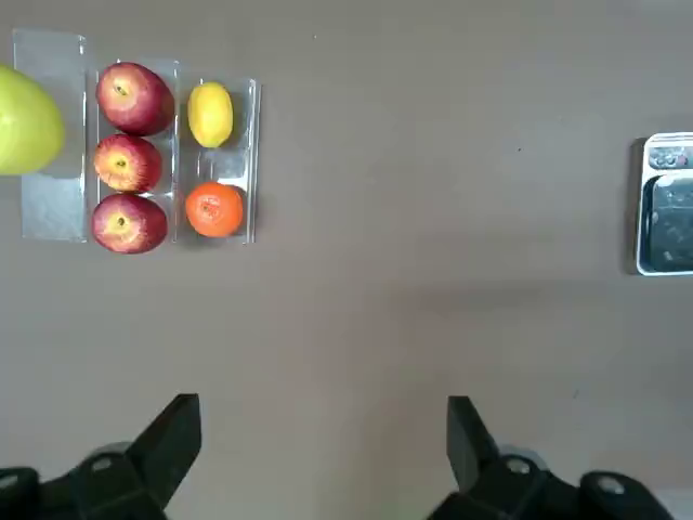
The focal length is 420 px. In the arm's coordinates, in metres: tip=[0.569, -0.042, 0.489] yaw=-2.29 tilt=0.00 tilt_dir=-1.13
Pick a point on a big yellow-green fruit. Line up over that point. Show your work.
Big yellow-green fruit: pixel (33, 129)
Spot straight below the gripper: (348, 259)
Gap right in the picture ≈ -0.309 m
Gap up in the picture ≈ 0.155 m
Picture right, in the arm's axes = (cos(yaw), sin(yaw)) = (cos(-2.29), sin(-2.29)) = (-0.659, -0.752)
Picture up, in the arm's axes = (-sin(yaw), cos(yaw)) = (0.752, -0.659)
Move = gap right × picture right + gap up × picture up = -0.309 × (-0.659, -0.752) + 0.155 × (0.752, -0.659) = (0.320, 0.130) m
Goal = tip + move = (0.569, -0.042) + (0.320, 0.130) = (0.889, 0.088) m
Length of the move = √(0.320² + 0.130²) = 0.345 m
Lined up before moving (within 0.02 m)? 0.345 ≥ 0.02, so no
